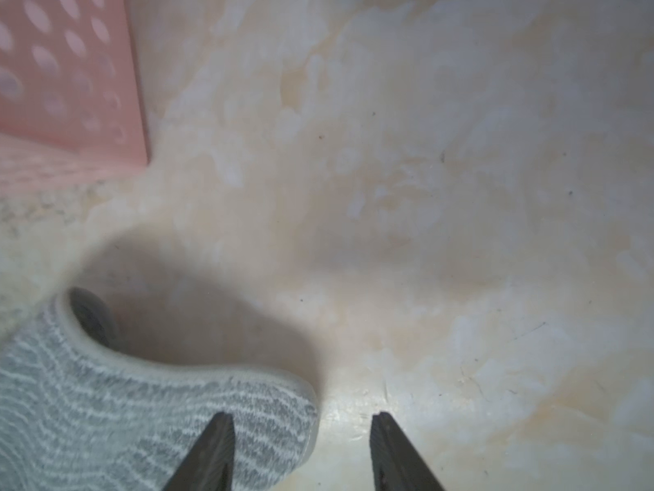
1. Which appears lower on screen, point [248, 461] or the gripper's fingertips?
point [248, 461]
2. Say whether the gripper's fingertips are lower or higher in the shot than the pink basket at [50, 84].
lower
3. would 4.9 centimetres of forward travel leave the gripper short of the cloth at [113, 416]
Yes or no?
no
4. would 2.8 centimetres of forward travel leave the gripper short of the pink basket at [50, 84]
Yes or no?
yes
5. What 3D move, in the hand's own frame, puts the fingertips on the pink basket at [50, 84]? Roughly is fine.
0.10 metres left / 0.10 metres up / 0.06 metres forward
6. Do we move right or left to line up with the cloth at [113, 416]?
left
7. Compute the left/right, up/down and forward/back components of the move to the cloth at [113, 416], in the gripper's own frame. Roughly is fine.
0.10 metres left / 0.04 metres down / 0.02 metres forward
